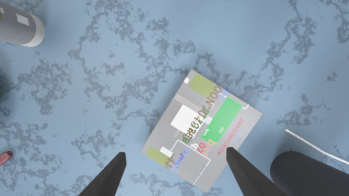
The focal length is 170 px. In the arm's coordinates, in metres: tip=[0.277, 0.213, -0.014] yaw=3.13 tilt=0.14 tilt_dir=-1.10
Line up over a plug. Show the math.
Plug: pixel (5, 157)
Where the gripper would land: (178, 136)
Error right in the picture ≈ -0.277 m
Error up in the picture ≈ -0.033 m
Picture right, in the arm's axes = (cos(yaw), sin(yaw)) = (cos(3.13), sin(3.13)) = (-1.000, 0.012)
Picture up, in the arm's axes = (-sin(yaw), cos(yaw)) = (-0.012, -1.000)
Move = error right × picture right + error up × picture up = -0.277 × (-1.000, 0.012) + (-0.033) × (-0.012, -1.000) = (0.277, 0.030) m
New position = tip + move = (0.277, 0.213) + (0.277, 0.030) = (0.554, 0.243) m
Length of the move = √(0.277² + 0.030²) = 0.279 m
Already lined up (within 0.02 m)? 0.279 ≥ 0.02, so no
